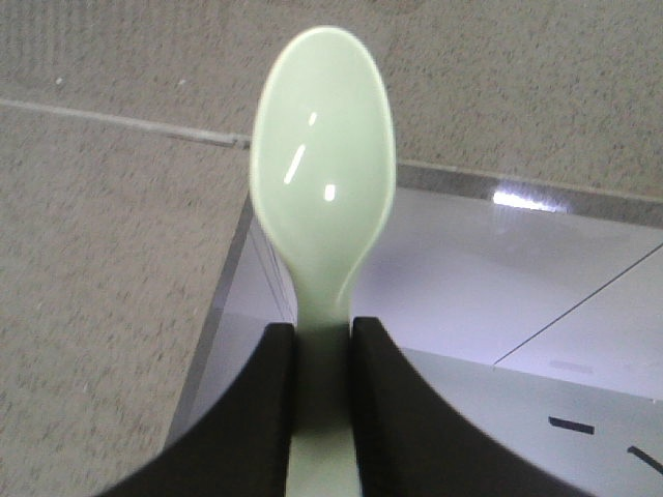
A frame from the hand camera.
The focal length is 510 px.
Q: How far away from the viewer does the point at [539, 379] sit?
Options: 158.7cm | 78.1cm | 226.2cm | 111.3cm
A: 111.3cm
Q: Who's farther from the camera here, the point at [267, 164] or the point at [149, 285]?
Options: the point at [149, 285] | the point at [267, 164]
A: the point at [149, 285]
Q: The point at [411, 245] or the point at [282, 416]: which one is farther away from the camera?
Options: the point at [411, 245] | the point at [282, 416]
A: the point at [411, 245]
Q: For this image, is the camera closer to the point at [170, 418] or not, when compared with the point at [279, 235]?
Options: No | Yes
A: No
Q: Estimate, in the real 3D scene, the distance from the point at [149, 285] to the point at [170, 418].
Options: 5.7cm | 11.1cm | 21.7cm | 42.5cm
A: 11.1cm
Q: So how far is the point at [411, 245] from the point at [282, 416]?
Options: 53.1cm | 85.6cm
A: 53.1cm
